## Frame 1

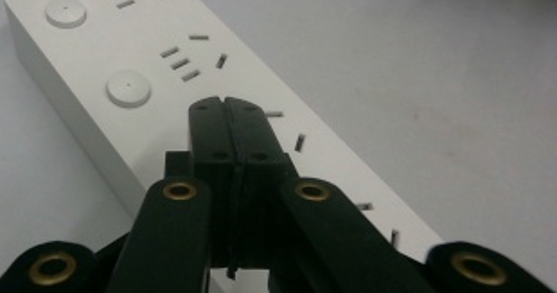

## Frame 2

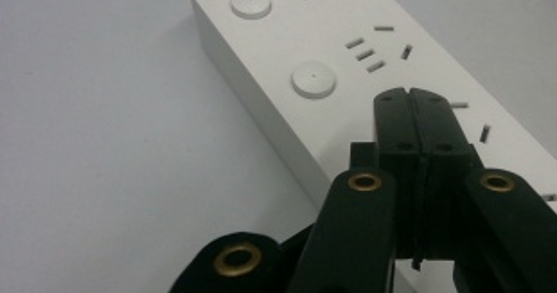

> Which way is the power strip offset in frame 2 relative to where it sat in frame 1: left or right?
right
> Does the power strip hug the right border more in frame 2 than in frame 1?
yes
